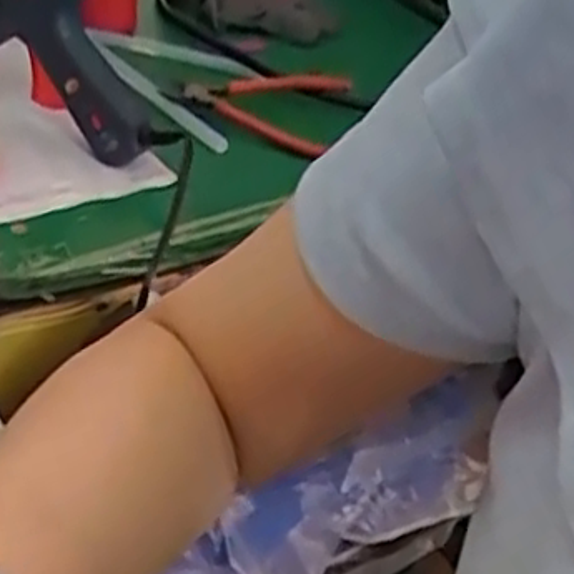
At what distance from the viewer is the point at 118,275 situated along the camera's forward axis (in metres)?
0.632

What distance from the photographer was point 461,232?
0.281 metres

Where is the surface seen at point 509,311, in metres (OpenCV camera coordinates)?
(0.062, 0.007, 0.291)

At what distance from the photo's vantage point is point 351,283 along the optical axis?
0.970 ft

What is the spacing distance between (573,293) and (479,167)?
3.8cm

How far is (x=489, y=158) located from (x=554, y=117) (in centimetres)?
1.7

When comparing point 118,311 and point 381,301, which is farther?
point 118,311

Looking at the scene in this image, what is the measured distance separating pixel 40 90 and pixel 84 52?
2.57 inches

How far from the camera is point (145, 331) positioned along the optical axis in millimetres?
355

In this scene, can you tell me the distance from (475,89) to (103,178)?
482 millimetres

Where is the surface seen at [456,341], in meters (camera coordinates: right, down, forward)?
(0.048, 0.016, 0.300)

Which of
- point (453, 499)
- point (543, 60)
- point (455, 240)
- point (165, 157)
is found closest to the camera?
point (543, 60)

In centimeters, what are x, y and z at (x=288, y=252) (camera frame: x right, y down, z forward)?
(0.0, -1.2, 33.9)

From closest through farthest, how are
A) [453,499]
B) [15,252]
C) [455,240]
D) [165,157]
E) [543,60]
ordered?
[543,60]
[455,240]
[15,252]
[165,157]
[453,499]

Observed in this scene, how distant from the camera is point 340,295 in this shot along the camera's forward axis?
0.299 m

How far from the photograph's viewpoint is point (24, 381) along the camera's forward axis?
640mm

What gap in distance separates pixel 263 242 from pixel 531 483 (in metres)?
0.123

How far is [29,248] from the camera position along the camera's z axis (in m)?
0.615

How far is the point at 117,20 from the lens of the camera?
2.793 ft

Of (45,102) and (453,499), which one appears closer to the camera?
(45,102)

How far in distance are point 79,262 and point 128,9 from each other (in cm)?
33.4

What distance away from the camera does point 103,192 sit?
2.228ft
